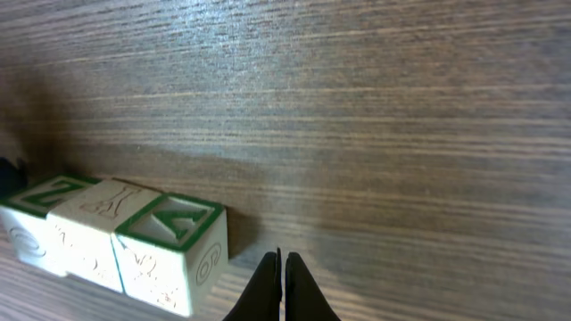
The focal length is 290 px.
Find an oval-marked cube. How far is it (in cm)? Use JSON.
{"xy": [171, 240], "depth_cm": 9.6}
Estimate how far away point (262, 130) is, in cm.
9.7
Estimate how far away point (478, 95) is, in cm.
7.4
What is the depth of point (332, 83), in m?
0.084
